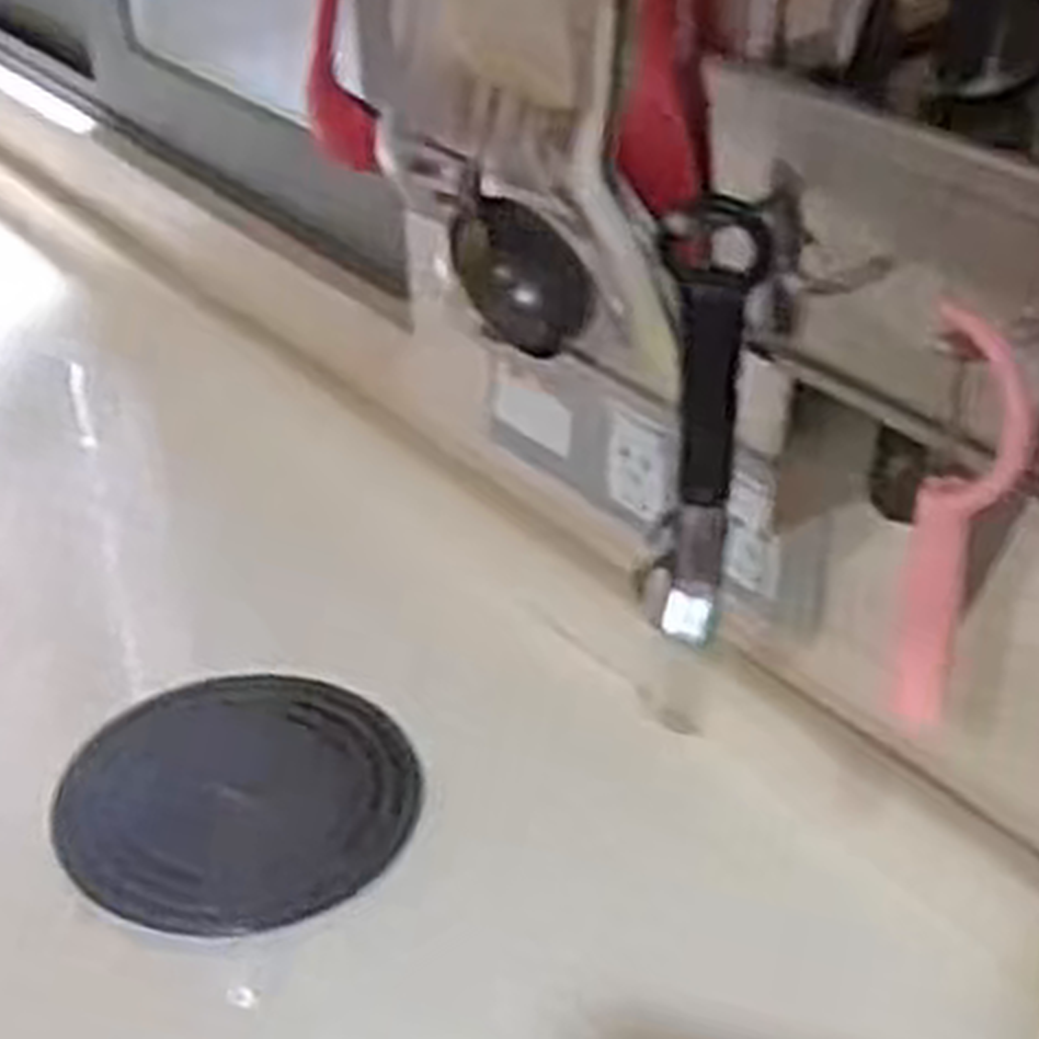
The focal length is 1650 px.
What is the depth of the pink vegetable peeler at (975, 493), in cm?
51.1
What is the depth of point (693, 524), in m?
0.593
